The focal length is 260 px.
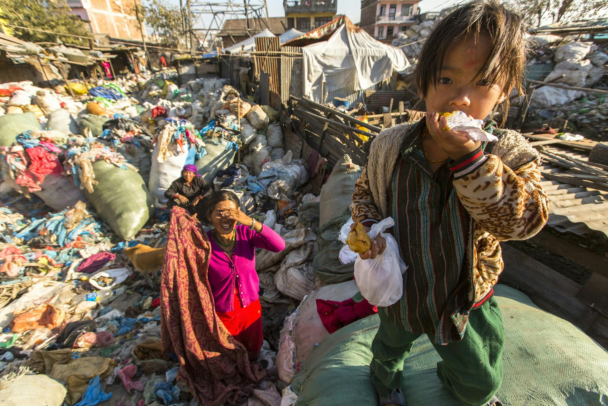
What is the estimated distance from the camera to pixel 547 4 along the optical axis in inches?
611

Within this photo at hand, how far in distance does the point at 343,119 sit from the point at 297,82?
410 centimetres

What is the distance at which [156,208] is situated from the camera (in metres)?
4.71

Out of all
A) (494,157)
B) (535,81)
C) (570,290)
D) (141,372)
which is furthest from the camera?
(535,81)

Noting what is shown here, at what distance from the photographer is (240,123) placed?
5.97 m

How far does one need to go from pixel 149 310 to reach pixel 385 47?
35.8ft

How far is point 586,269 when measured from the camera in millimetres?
2232

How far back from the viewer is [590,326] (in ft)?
5.91

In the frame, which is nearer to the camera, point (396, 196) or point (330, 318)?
point (396, 196)

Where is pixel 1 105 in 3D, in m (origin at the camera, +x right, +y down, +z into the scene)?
(-6.77, -2.18, 5.94)

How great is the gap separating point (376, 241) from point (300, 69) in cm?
849

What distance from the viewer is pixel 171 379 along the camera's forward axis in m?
2.10

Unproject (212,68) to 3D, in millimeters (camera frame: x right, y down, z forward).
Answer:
(-4805, -7077, 13945)

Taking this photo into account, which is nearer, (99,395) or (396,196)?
(396,196)

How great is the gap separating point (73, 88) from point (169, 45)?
14.0 metres

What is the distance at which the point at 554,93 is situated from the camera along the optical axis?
830 centimetres

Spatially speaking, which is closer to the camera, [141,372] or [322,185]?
[141,372]

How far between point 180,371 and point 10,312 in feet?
7.72

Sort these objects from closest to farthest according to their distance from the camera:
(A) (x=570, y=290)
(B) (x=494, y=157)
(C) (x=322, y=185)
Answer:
1. (B) (x=494, y=157)
2. (A) (x=570, y=290)
3. (C) (x=322, y=185)

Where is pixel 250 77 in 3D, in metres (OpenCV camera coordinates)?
(-1.88, -4.37, 9.23)

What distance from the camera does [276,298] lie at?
2.82 metres

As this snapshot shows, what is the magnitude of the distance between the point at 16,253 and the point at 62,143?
2.23m

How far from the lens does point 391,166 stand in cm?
94
